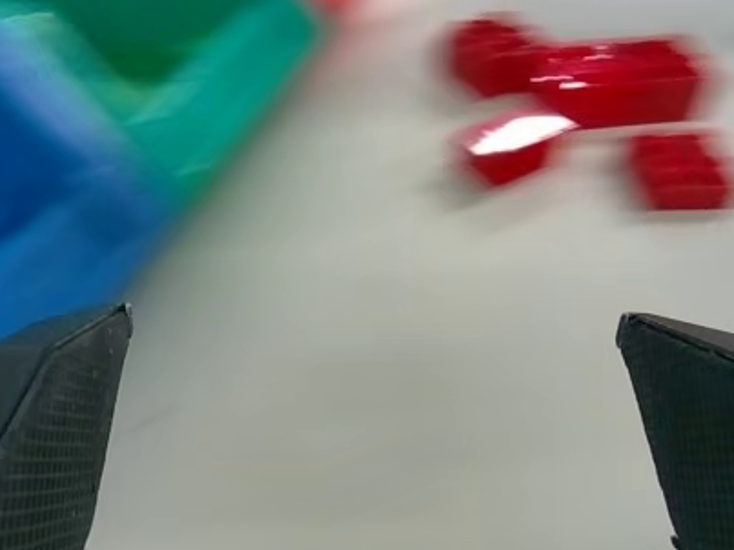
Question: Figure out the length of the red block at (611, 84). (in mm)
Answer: 61 mm

